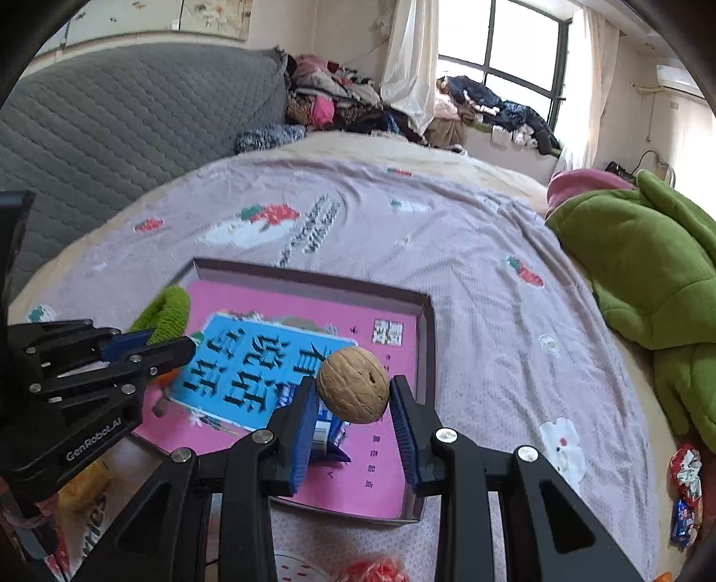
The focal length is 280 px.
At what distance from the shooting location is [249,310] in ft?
0.956

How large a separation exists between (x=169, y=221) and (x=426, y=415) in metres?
0.567

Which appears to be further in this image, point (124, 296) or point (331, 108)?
point (331, 108)

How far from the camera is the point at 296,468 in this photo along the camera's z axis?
0.070 meters

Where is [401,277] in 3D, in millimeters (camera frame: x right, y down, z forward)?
(59, -46, 354)

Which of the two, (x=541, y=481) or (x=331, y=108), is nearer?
(x=541, y=481)

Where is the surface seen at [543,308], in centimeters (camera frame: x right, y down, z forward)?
(27.0, -0.7, 33.0)

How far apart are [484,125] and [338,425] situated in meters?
2.701

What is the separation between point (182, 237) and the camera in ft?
1.284

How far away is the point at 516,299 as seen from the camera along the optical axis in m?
0.336

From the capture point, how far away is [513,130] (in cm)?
179.7

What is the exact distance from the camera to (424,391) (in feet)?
0.738

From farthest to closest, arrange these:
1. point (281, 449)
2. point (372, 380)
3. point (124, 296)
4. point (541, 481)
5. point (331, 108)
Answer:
point (331, 108), point (124, 296), point (372, 380), point (281, 449), point (541, 481)

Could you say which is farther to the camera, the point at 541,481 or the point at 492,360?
the point at 492,360

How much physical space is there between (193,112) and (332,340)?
1.045 meters

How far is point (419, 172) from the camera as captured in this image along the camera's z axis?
0.776 meters

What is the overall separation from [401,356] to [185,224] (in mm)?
443

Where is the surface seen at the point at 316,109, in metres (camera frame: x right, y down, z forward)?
(-0.233, -1.206, 1.284)

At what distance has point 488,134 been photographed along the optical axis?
1.894 m

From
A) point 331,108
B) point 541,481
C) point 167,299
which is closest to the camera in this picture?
point 541,481

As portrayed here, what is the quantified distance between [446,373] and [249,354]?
0.633ft

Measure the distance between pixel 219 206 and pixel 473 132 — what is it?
7.966 feet

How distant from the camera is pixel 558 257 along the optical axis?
401 millimetres
